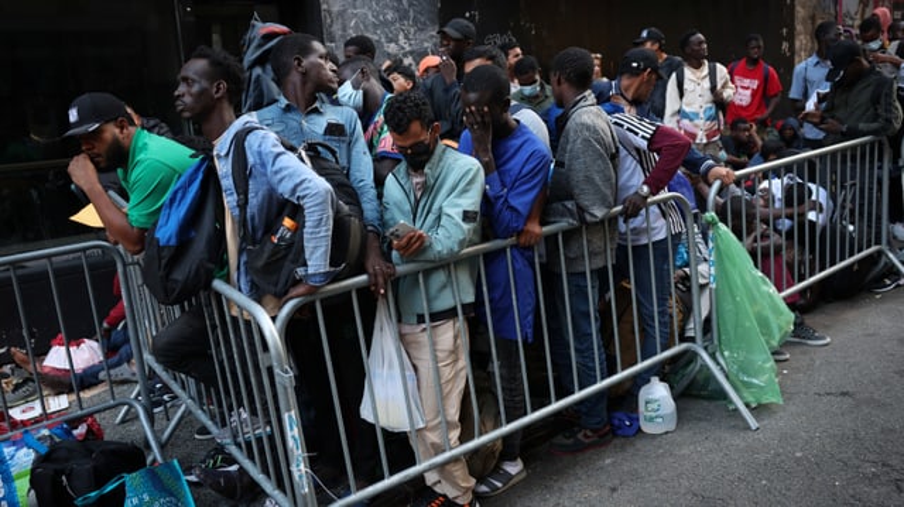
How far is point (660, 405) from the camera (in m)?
4.30
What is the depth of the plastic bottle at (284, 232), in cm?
310.2
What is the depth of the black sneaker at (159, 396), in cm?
513.7
